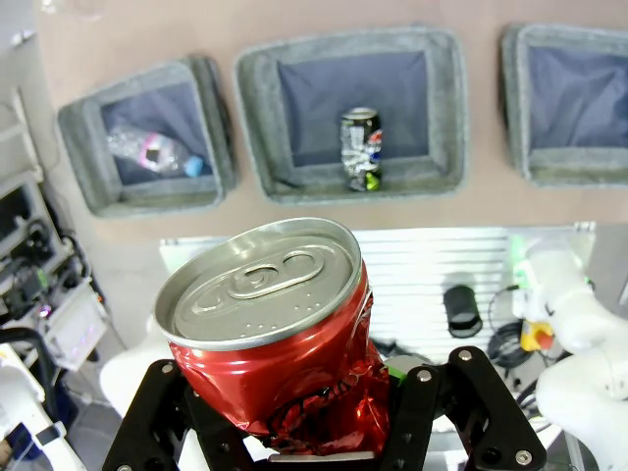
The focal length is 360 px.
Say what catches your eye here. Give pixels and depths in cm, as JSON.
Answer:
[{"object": "red can", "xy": [276, 325], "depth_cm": 8.8}]

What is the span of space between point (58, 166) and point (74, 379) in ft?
8.666

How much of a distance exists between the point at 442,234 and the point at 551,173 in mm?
314

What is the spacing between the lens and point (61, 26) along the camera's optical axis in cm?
45.6

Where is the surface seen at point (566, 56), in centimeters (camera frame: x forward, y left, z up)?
(37.2, -37.0, 27.3)

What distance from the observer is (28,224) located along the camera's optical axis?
167.5 centimetres

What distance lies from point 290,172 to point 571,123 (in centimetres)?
45.2

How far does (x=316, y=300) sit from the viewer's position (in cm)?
9.4

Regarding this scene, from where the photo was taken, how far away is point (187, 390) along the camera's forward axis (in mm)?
105

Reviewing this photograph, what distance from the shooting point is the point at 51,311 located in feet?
6.232

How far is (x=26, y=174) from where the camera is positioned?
5.364 feet

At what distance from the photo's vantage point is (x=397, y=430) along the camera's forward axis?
0.085 meters

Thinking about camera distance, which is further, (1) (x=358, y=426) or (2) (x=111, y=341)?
(2) (x=111, y=341)

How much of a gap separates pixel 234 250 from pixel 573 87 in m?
0.548

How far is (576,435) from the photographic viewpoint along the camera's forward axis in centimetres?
38.6

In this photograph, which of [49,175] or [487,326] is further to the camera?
[49,175]

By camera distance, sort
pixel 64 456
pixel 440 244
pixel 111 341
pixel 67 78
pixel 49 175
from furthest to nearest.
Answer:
1. pixel 111 341
2. pixel 49 175
3. pixel 440 244
4. pixel 67 78
5. pixel 64 456

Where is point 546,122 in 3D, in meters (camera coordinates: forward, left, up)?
(0.434, -0.350, 0.183)
